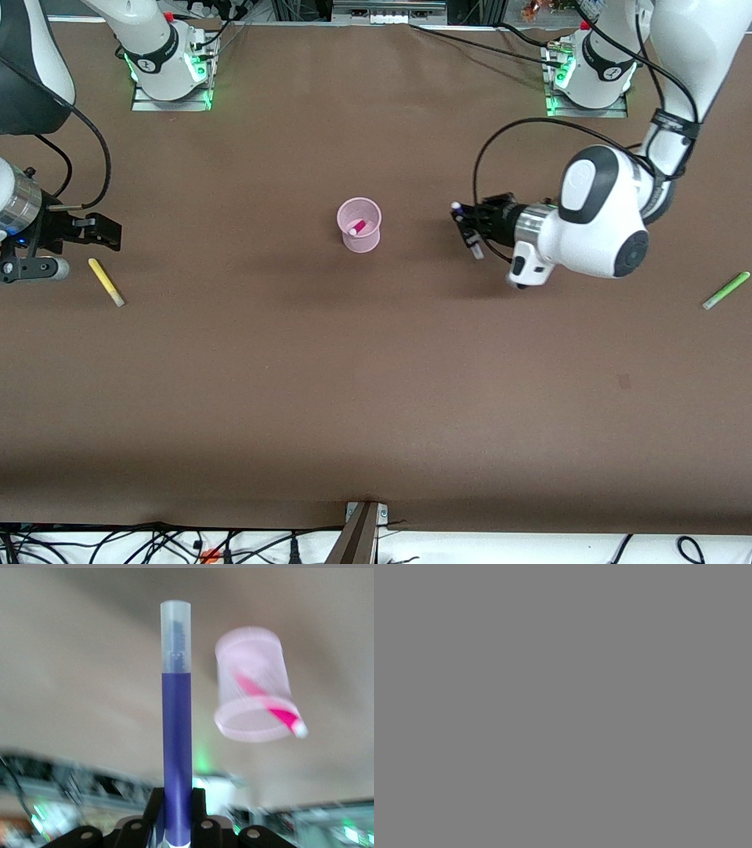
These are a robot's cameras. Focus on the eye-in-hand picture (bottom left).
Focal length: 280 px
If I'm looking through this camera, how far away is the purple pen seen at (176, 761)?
14cm

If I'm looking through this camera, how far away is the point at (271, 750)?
66cm

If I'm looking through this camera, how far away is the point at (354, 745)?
63cm

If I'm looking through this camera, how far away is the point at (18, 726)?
56cm

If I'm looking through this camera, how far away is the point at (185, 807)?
14cm

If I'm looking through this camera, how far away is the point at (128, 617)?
30cm

